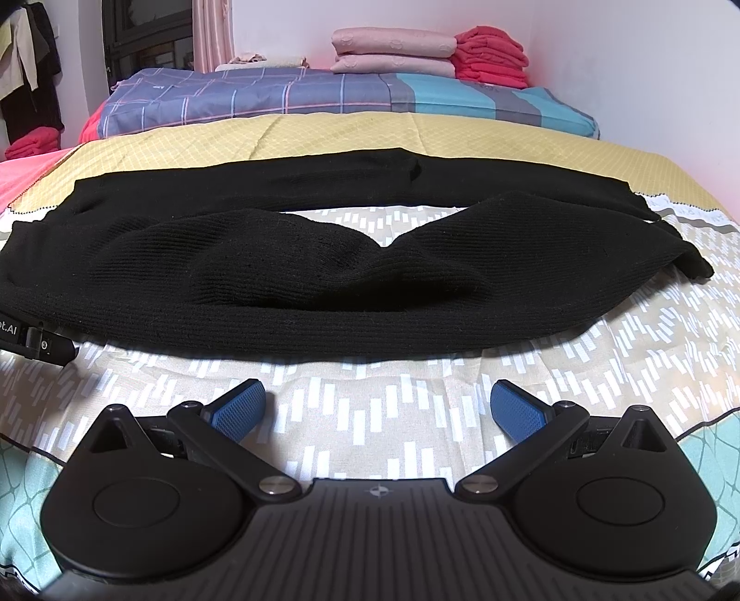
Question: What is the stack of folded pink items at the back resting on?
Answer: The folded pink items are resting on the blue plaid bedding.

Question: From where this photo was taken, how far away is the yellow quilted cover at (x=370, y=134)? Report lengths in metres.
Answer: Approx. 0.446 m.

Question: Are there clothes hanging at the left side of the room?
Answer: Yes, light and dark clothes are hanging at the far left.

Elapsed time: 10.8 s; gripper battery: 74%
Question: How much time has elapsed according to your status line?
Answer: The elapsed time is 10.8 s.

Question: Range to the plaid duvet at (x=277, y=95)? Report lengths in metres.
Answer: Approx. 0.861 m.

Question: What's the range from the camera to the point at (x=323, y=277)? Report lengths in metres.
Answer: Approx. 0.163 m.

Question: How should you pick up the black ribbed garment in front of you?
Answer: Pinch a single edge of the fabric gently and lift it slowly so the knit doesn't snag or stretch.

